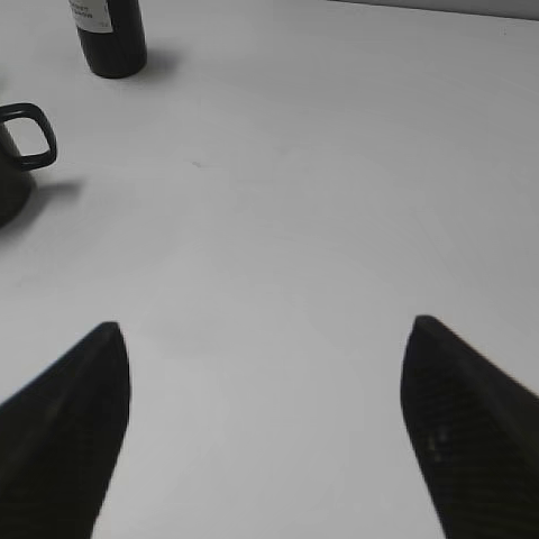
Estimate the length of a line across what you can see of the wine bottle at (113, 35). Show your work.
Actual size ≈ 5.6 cm
Edges: (81, 41), (143, 31)
Size in the image = √((143 - 81)² + (41 - 31)²) = 63 px
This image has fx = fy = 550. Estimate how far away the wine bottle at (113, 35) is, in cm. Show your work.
Depth = focal length · actual size / size in the image = 550 · 5.6 / 63 = 48.9 cm
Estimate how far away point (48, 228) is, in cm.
40.7
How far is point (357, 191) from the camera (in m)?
0.44
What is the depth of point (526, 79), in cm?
53.1
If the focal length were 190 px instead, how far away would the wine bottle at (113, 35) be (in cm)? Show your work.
Depth = focal length · actual size / size in the image = 190 · 5.6 / 63 = 16.9 cm
